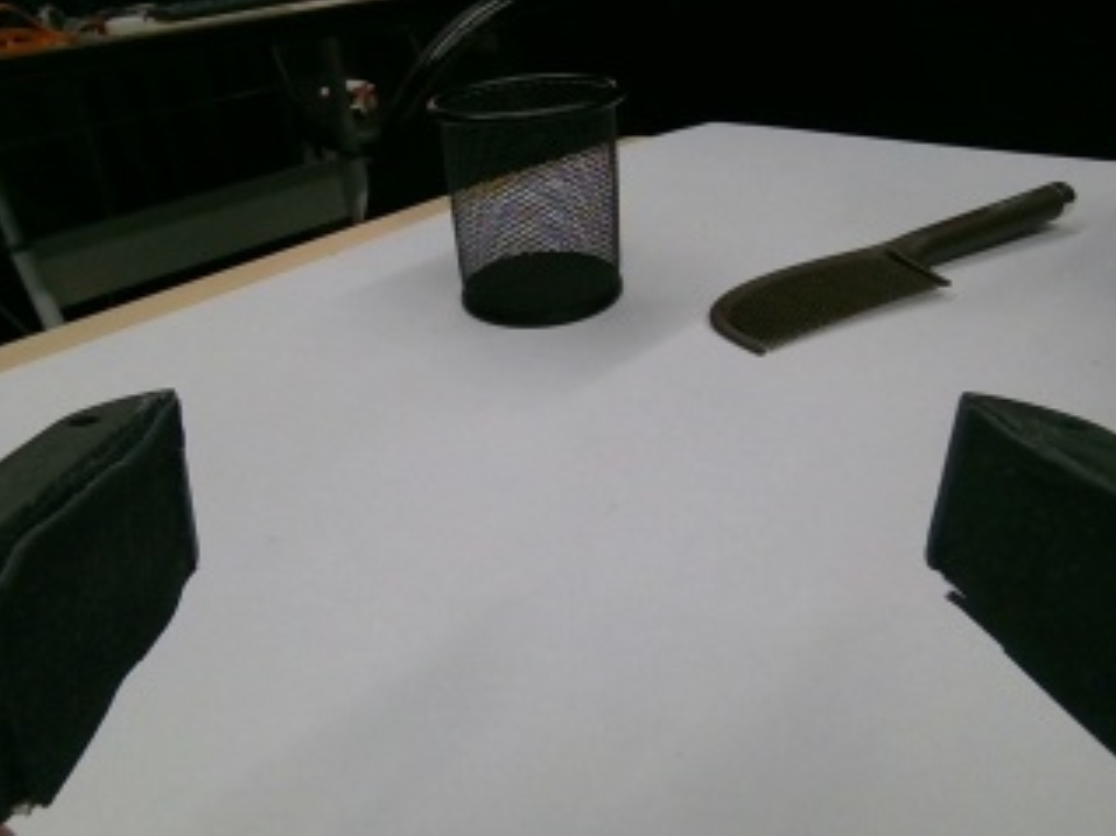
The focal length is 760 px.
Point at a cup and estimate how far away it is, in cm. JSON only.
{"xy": [526, 124], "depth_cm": 31.6}
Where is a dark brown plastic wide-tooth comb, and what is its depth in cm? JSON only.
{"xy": [792, 302], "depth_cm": 35.0}
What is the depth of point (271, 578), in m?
0.237
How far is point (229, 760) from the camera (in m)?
0.184
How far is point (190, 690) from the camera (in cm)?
20.2
